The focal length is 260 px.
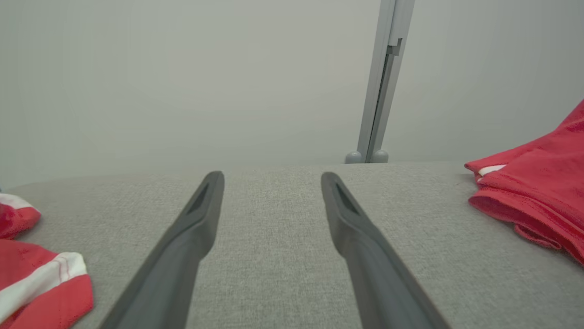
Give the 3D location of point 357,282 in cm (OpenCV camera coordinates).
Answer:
(1.9, 3.3, 7.2)

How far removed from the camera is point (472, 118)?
0.635m

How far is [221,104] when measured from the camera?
0.560 metres

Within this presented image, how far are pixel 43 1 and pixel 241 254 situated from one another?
24.15 inches

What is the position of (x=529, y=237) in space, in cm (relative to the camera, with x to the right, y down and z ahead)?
(20.0, 6.2, 21.4)

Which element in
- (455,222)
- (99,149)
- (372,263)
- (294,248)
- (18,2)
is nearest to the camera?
(372,263)

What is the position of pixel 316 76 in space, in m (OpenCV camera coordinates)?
(0.054, -0.191, 0.550)

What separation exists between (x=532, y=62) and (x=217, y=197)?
79.2cm

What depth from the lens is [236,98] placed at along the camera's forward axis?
0.557m

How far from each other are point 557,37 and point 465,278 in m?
0.697

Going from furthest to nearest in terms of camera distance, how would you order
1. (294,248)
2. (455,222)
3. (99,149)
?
(99,149), (455,222), (294,248)

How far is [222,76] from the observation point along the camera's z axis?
531mm

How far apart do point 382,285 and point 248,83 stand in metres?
0.534

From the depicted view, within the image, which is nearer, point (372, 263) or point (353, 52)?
point (372, 263)

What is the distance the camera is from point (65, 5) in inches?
17.17

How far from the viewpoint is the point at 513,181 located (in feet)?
0.799

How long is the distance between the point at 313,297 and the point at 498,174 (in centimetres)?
23.4

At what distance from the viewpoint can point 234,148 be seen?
616 mm

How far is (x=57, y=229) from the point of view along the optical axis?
0.223 m

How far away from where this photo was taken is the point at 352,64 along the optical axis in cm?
54.5

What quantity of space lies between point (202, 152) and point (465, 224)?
1.780 ft

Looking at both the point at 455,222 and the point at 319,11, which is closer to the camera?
the point at 455,222

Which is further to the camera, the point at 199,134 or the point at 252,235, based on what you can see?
the point at 199,134
